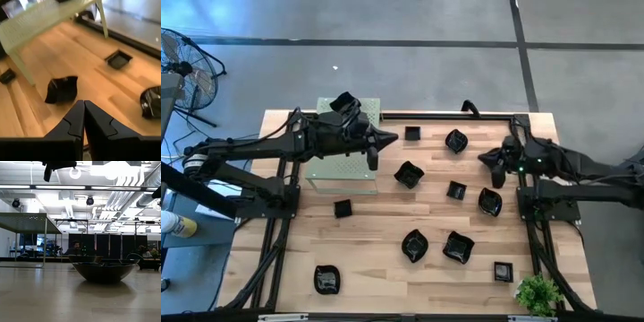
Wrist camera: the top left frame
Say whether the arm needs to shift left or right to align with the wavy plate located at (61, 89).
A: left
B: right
A
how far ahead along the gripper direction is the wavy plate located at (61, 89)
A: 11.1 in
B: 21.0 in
A
